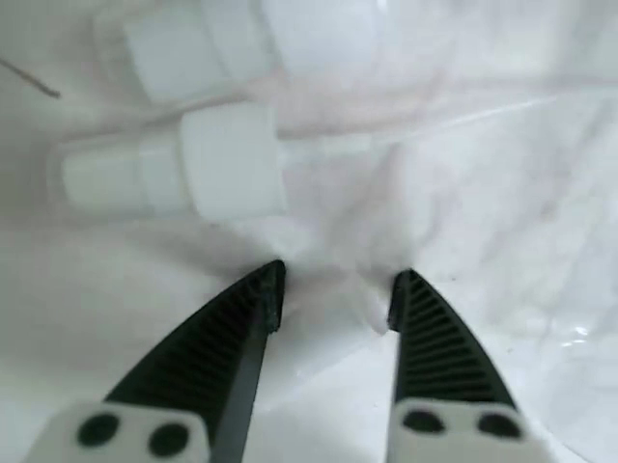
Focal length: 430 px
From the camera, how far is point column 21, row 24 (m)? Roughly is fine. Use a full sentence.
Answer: In this image, the depth of point column 21, row 24 is roughly 0.10 m.
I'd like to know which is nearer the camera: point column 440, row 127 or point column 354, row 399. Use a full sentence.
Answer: For point column 440, row 127 versus point column 354, row 399, closer to the camera is point column 440, row 127.
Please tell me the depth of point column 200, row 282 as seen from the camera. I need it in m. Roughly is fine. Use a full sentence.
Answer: The scene depth at point column 200, row 282 is 0.13 m.
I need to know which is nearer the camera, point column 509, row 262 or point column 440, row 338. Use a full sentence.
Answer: Weighing point column 509, row 262 against point column 440, row 338 for camera distance, the nearer is point column 440, row 338.
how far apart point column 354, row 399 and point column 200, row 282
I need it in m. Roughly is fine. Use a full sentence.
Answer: Point column 354, row 399 and point column 200, row 282 sit about 0.08 m from each other.
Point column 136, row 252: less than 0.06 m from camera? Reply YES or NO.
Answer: NO
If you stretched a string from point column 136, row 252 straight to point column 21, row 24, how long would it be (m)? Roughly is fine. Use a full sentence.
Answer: The real-world distance between point column 136, row 252 and point column 21, row 24 is approximately 0.06 m.
